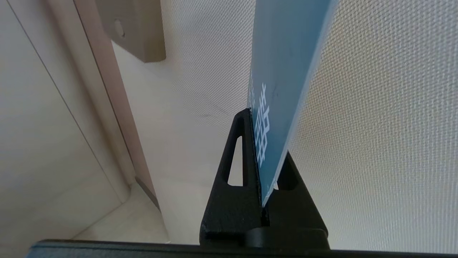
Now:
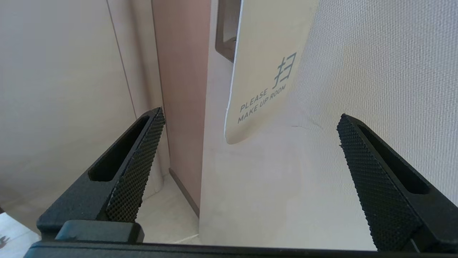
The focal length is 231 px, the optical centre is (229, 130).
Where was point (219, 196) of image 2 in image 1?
[173, 201]
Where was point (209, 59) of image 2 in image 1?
[118, 50]
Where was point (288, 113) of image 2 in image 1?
[196, 101]
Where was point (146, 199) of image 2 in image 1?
[113, 211]
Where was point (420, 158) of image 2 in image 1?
[320, 137]
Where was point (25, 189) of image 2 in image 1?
out of view
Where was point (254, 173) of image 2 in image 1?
[191, 173]
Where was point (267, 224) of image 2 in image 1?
hidden
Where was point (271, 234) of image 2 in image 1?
hidden
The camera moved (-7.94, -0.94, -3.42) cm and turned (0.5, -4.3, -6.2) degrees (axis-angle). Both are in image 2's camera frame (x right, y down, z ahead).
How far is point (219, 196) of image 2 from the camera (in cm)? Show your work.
Same point in image 1: (173, 201)
Lens distortion: small
Corrected for the turn = (173, 201) rotated by (-0.5, 4.3, 6.2) degrees = (184, 197)
Parallax in x = 184 − 219 = -35 px
Pixels from centre = 184 − 229 = -45 px
Depth = (focal length × move right − pixels from centre × move ahead) / parallax = (231 × (-7.94) − (-45) × (-3.42)) / (-35) = (-1834.14 − 153.9) / (-35) = -1988.04 / (-35) = 56.8 cm
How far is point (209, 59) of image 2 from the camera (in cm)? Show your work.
Same point in image 1: (118, 50)
Lens distortion: small
Corrected for the turn = (118, 50) rotated by (-0.5, 4.3, 6.2) degrees = (148, 44)
Parallax in x = 148 − 209 = -61 px
Pixels from centre = 148 − 229 = -81 px
Depth = (focal length × move right − pixels from centre × move ahead) / parallax = (231 × (-7.94) − (-81) × (-3.42)) / (-61) = (-1834.14 − 277.02) / (-61) = -2111.16 / (-61) = 34.6 cm
